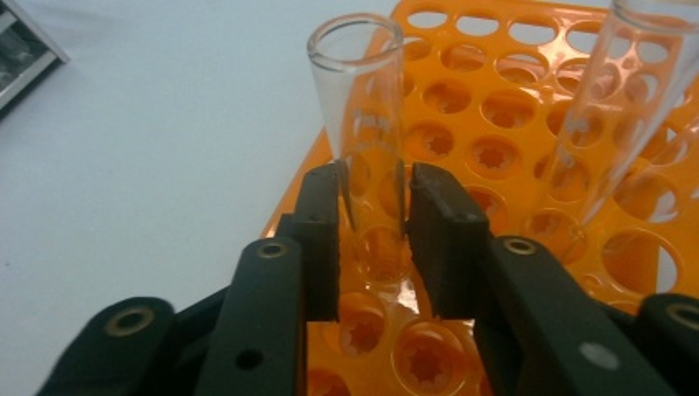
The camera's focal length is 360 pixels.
The spot at pixel x=211, y=45 sits 25.2 centimetres from the camera.
The camera sees the spot at pixel x=572, y=78 at a depth of 13.6 centimetres.
The direct distance between the spot at pixel x=17, y=259 and the spot at pixel x=104, y=198 works out to 5.0 centimetres.
As for the spot at pixel x=343, y=357 and the spot at pixel x=574, y=45, the farther away is the spot at pixel x=574, y=45.
The spot at pixel x=33, y=193 lies at roughly 20.6 centimetres from the camera.
The distance from the camera to the spot at pixel x=17, y=259 is 18.5 centimetres.
The Euclidean distance from the spot at pixel x=211, y=45 to the spot at pixel x=572, y=78 measures 22.5 centimetres.
The segment joining the spot at pixel x=343, y=357 and the spot at pixel x=574, y=45 has a length of 14.9 centimetres.
